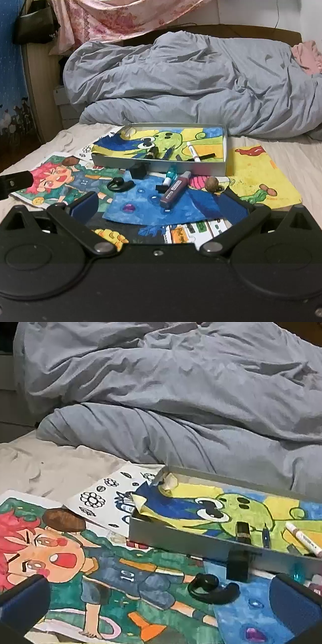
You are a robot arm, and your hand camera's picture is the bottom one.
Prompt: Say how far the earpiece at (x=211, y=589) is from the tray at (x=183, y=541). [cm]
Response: roughly 7.9 centimetres

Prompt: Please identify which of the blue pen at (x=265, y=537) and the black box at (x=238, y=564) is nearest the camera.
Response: the black box

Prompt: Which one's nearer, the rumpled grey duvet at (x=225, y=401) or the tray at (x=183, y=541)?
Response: the tray

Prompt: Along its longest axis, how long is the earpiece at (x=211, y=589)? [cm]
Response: roughly 5.6 centimetres

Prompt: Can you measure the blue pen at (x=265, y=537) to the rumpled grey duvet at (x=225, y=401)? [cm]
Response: roughly 33.2 centimetres

